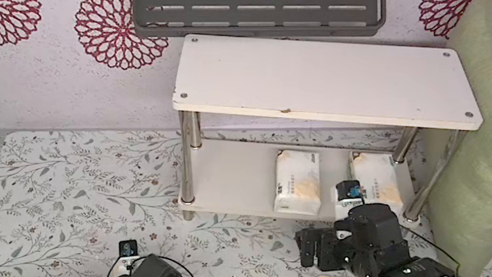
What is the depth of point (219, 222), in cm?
107.1
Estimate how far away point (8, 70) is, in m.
1.137
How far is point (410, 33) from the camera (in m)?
1.087
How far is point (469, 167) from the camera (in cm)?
79.3
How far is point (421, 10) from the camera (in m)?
1.042
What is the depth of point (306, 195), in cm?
96.3
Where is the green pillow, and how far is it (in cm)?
(487, 174), 77.5 cm
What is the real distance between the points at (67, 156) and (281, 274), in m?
0.589
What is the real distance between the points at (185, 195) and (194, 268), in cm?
15.1
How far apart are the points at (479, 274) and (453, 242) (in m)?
0.118
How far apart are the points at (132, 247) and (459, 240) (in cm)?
60.2
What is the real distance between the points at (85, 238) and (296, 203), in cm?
45.2
